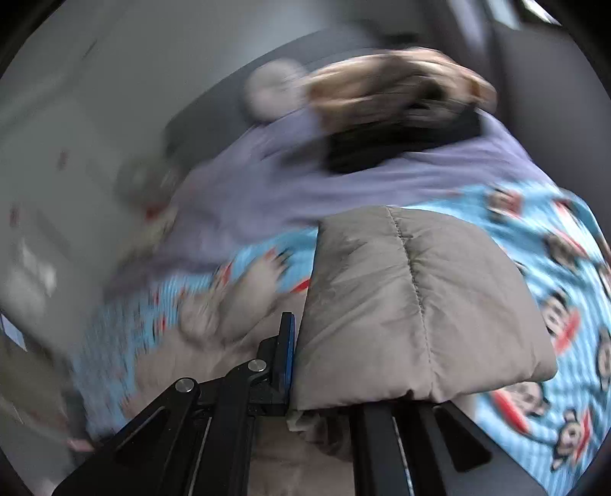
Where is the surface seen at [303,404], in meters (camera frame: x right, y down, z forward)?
(0.001, 0.044, 0.062)

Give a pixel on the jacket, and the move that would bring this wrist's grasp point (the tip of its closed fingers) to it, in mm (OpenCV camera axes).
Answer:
(412, 305), offset (38, -20, -56)

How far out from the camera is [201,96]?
115.9 cm

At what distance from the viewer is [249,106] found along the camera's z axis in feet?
3.673

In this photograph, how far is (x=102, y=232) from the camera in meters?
1.531

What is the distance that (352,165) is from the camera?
492 mm

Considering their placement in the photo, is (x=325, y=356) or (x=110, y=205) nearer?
(x=325, y=356)

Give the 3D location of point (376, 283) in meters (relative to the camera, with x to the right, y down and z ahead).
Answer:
(0.029, 0.009, 0.085)

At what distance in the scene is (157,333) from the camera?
0.501 m

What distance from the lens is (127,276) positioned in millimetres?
853

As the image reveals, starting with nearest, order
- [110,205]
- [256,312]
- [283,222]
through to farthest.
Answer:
[256,312] < [283,222] < [110,205]

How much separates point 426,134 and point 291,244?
14.89 inches

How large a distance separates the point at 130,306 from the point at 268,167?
2.363 feet

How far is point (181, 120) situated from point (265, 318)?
165.7 centimetres

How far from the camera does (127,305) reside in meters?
0.705

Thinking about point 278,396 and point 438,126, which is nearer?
point 278,396

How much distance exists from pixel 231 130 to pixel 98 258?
1548mm

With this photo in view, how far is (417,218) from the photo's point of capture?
116 millimetres
